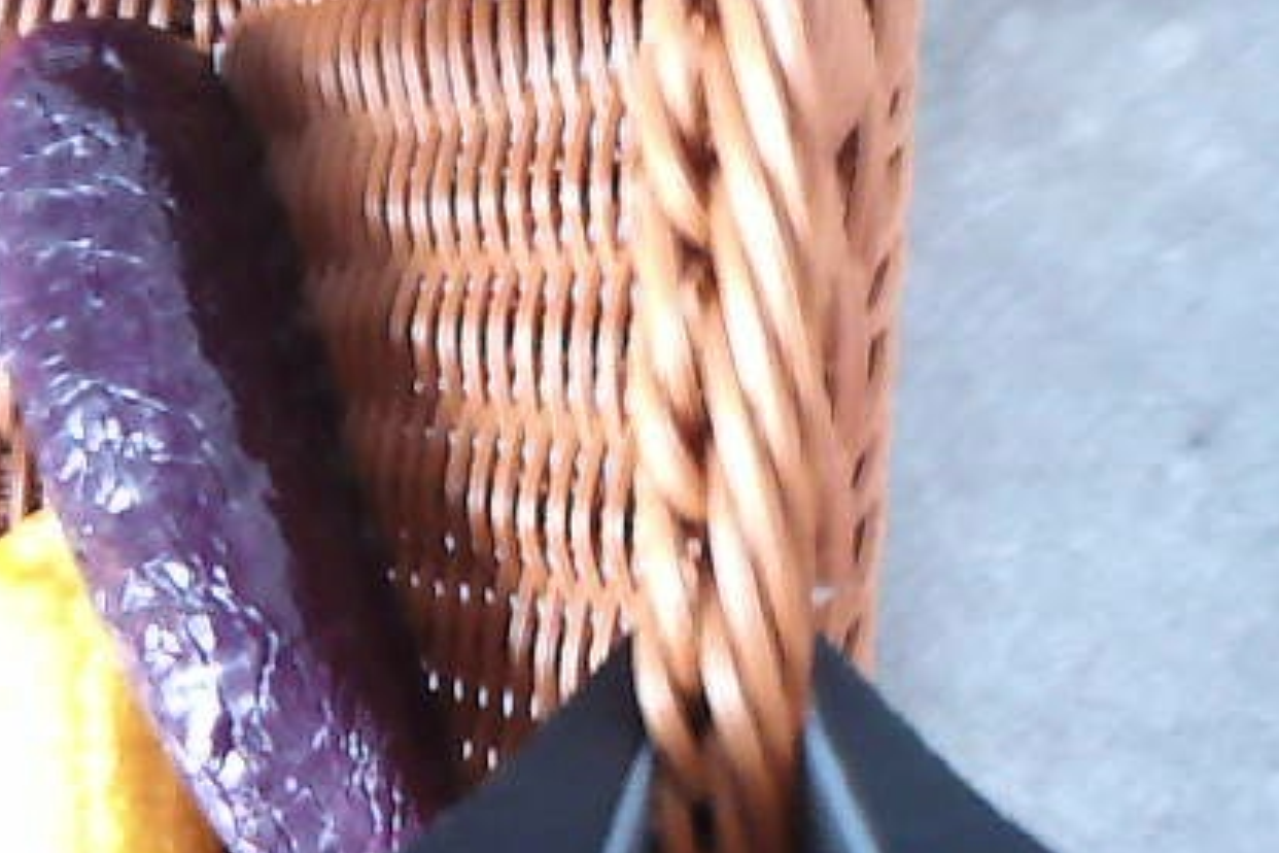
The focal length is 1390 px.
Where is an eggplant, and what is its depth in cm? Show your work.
Position in the image: (137, 258)
Edge pixels: (57, 510), (338, 416)
Span in the image = √((338 - 57)² + (510 - 416)²) = 296 px
True span ≈ 4.2 cm
Depth = focal length × true span / span in the image = 1390 × 4.2 / 296 = 19.7 cm
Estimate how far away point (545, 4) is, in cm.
20.9
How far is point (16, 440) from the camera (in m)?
0.239
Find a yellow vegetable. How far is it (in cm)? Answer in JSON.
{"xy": [60, 814], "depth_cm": 20.2}
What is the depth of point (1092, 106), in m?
0.300
